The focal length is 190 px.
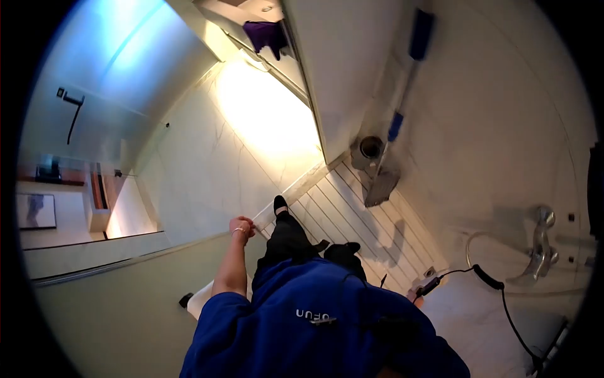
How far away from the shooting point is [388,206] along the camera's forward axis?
120.3cm

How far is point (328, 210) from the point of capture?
1252mm

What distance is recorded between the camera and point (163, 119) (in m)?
1.40

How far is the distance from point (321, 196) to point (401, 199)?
534mm

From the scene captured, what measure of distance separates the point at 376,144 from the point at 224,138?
1.13m

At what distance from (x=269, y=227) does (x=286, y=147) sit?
1.889 feet

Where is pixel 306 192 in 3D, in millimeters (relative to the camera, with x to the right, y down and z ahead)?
(-30, 6, 1290)

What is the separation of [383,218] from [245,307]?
1.16 metres

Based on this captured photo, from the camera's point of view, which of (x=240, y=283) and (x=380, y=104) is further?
(x=380, y=104)

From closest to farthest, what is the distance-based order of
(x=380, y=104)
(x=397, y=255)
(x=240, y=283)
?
1. (x=240, y=283)
2. (x=380, y=104)
3. (x=397, y=255)

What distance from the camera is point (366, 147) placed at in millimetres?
883

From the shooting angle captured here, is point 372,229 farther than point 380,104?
Yes

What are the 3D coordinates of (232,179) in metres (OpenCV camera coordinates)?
(-0.575, -0.088, 1.344)

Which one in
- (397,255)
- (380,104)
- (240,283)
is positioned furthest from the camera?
(397,255)

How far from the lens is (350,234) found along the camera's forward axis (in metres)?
1.25

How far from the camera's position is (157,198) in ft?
4.54

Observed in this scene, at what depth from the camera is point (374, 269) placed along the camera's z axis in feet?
3.81

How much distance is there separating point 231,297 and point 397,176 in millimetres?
923

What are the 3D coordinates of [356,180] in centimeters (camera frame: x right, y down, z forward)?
(29.7, -6.9, 123.3)

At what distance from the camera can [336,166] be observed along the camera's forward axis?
1264 millimetres

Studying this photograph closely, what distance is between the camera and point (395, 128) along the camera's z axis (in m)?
0.53

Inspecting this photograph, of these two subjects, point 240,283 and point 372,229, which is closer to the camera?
point 240,283

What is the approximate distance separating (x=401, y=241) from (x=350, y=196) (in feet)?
1.57
